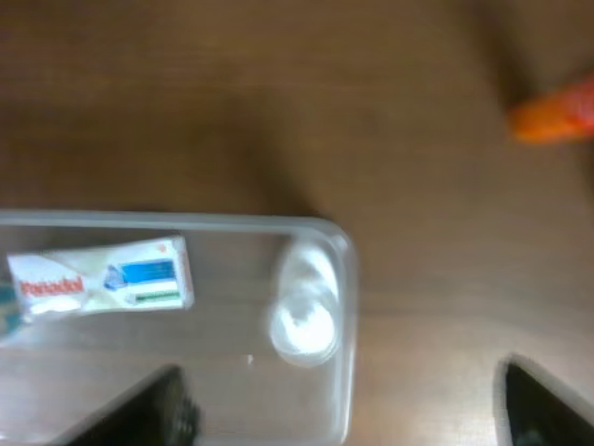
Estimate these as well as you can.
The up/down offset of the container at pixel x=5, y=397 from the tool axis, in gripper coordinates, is 197mm down.
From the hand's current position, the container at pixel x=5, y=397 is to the left.
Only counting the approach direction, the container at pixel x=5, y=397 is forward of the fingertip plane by 187mm.
